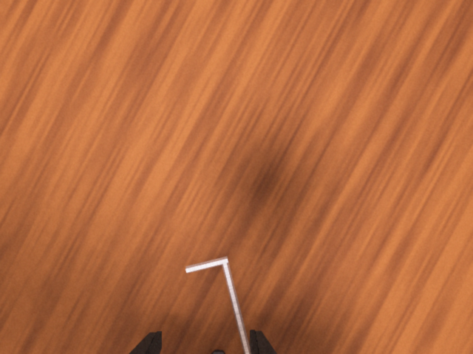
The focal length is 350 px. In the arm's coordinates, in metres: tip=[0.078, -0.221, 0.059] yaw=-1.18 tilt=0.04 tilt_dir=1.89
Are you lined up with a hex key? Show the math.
Hex key: pixel (231, 294)
Spot straight below the gripper: (212, 309)
Error right in the picture ≈ 0.011 m
Error up in the picture ≈ 0.009 m
Picture right, in the arm's axes = (cos(yaw), sin(yaw)) = (cos(-1.18), sin(-1.18)) = (0.381, -0.925)
Picture up, in the arm's axes = (-sin(yaw), cos(yaw)) = (0.925, 0.381)
Move = error right × picture right + error up × picture up = 0.011 × (0.381, -0.925) + 0.009 × (0.925, 0.381) = (0.013, -0.007) m
New position = tip + move = (0.078, -0.221) + (0.013, -0.007) = (0.091, -0.228) m
Length of the move = √(0.013² + (-0.007)²) = 0.015 m
Lined up (within 0.02 m)? 0.015 < 0.02, so yes
